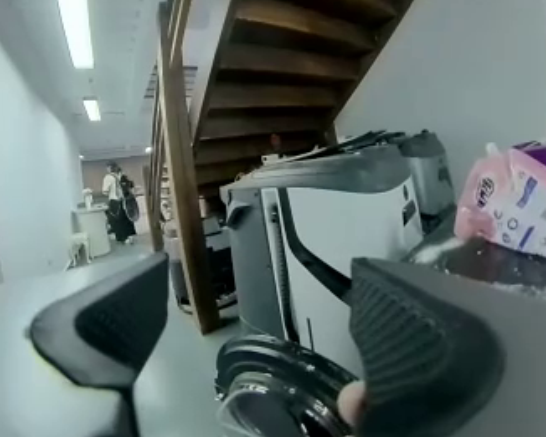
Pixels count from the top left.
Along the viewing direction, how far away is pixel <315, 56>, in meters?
1.398 m

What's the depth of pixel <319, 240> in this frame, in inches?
29.0 in

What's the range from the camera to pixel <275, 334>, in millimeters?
950 mm

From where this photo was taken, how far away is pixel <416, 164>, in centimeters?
115.0 cm

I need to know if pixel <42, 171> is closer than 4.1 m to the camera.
yes

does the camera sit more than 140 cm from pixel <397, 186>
no

